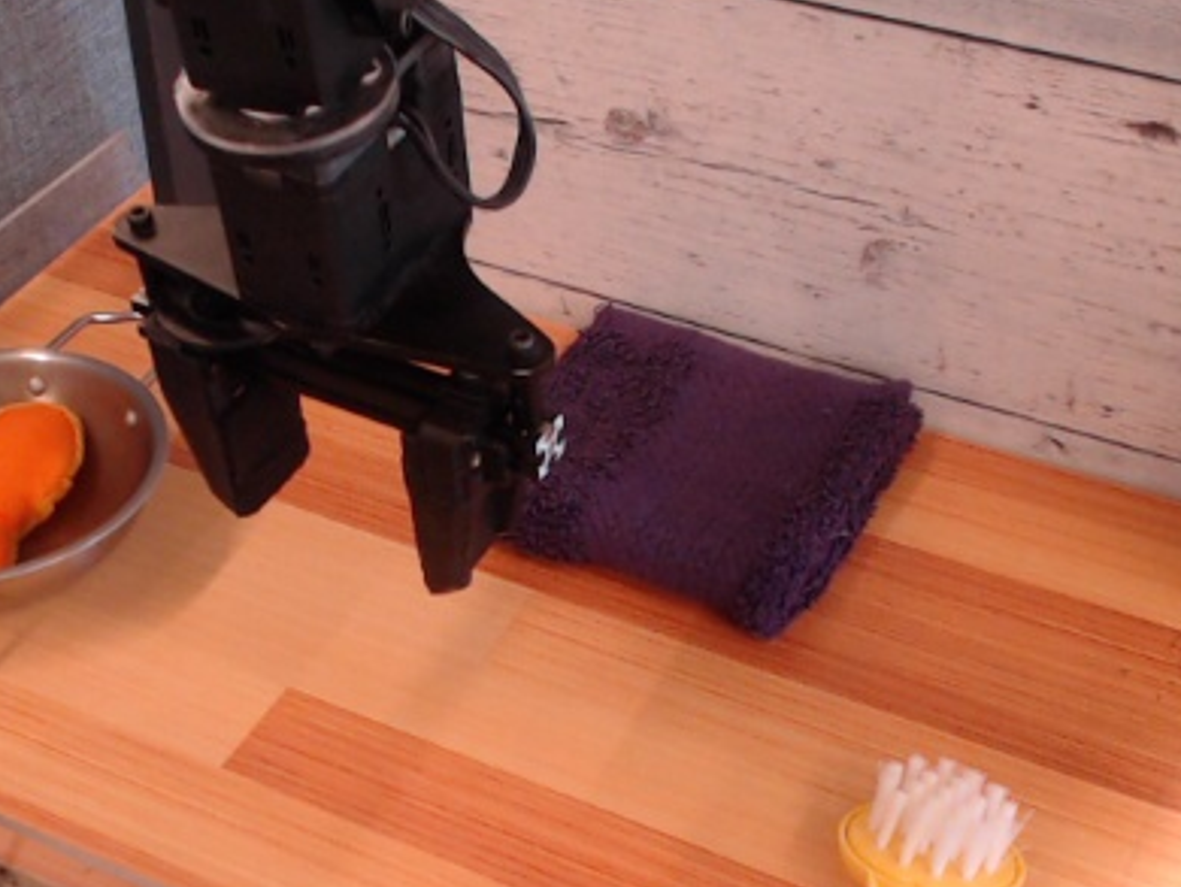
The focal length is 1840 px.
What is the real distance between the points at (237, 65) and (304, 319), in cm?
5.3
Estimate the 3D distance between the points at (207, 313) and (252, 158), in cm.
6.8
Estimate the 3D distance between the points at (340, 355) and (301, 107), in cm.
6.5
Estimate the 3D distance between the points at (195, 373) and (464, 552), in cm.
6.7
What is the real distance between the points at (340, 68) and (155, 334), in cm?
8.5
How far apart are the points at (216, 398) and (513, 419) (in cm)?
7.1
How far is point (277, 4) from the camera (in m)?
0.30
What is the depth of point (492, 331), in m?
0.35
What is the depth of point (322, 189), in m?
0.33
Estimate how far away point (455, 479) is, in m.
0.36
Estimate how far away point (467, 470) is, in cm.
35.8
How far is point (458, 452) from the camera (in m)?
0.35
